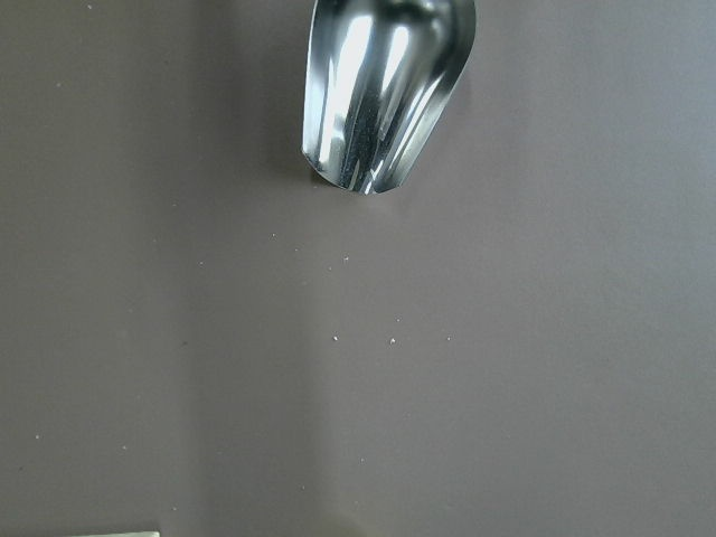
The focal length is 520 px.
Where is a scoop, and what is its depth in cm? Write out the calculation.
Pixel: (386, 58)
Opposite edges: (305, 89), (448, 99)
Apparent span = √((448 − 305)² + (99 − 89)²) = 143 px
Real span ≈ 8.8 cm
Distance = focal length × real span / apparent span = 520 × 8.8 / 143 = 32.0 cm
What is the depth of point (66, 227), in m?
0.363
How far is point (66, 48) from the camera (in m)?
0.355
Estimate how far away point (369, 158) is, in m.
0.330
